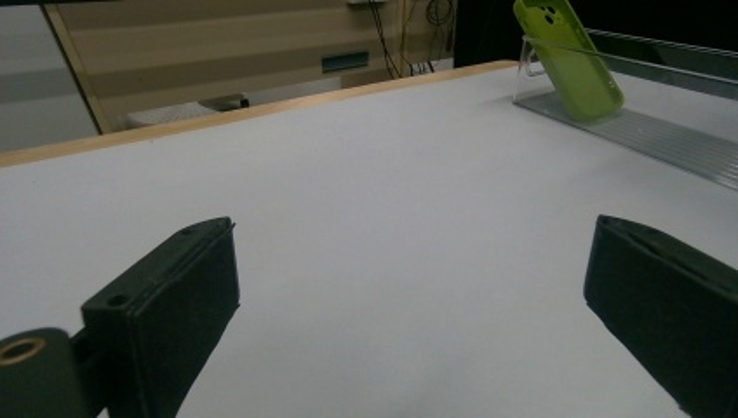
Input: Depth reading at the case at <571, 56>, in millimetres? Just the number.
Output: 363
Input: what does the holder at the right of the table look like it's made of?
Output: It looks like clear plastic.
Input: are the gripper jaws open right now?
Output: Yes, wide open
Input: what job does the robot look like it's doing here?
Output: Possibly handling a phone case
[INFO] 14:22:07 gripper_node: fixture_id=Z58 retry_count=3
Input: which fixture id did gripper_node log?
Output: The logged fixture id is Z58.
